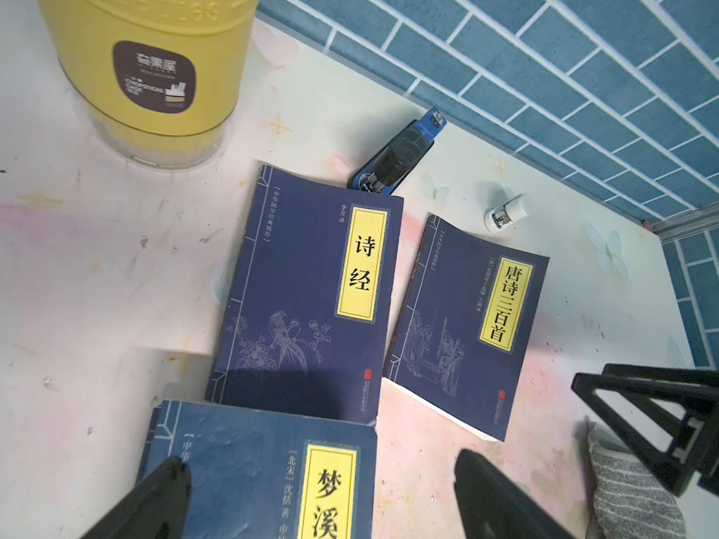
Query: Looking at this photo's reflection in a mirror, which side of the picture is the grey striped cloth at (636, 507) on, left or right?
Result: left
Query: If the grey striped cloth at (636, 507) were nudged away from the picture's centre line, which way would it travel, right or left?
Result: right
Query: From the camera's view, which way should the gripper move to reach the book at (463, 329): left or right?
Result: right
